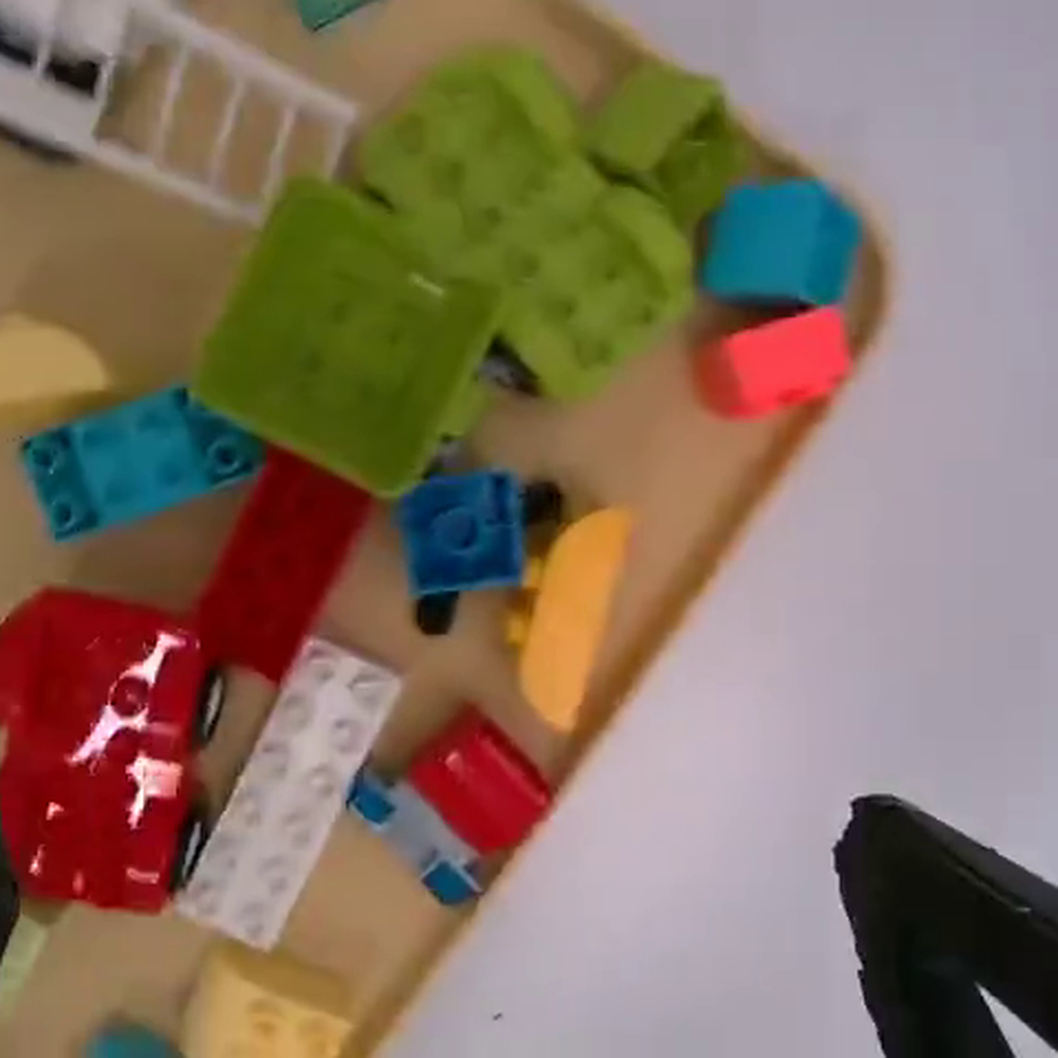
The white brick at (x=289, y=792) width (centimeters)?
3.2 centimeters.
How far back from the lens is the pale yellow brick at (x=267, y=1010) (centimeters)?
26.0 centimeters.
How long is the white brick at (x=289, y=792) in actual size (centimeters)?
9.9 centimeters.
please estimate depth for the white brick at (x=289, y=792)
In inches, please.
10.3 inches.
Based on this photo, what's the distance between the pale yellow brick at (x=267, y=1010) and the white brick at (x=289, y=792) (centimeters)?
6.7 centimeters.
